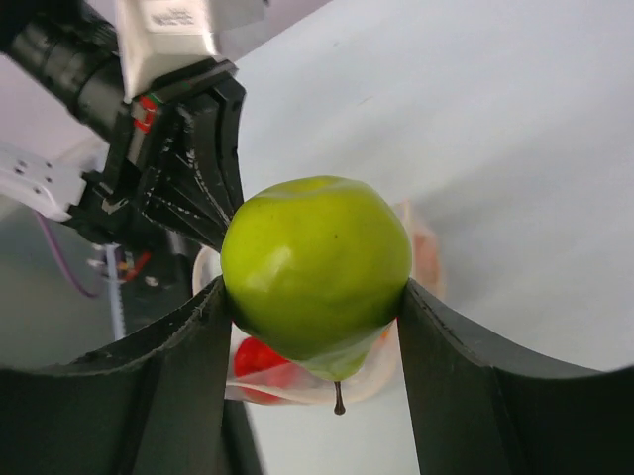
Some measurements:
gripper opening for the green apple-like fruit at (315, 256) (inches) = 2.6
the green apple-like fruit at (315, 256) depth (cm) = 11.9
